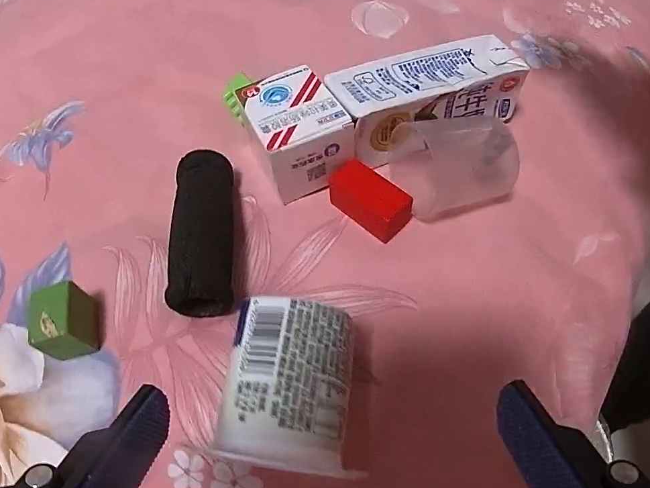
Do you think the pink flowered bedspread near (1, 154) or the black foam roll is closer to the camera?
Answer:
black foam roll
Not the length, the width: how wide is the red block near (370, 199)? (Unit: inches) Digits only.
Answer:
1
Is the black foam roll more than 1.8 inches wide, edge to edge? True or false?
Answer:
false
What distance separates the green block near (64, 317) from the camera? (Unit: inches) Digits only.
Answer:
6
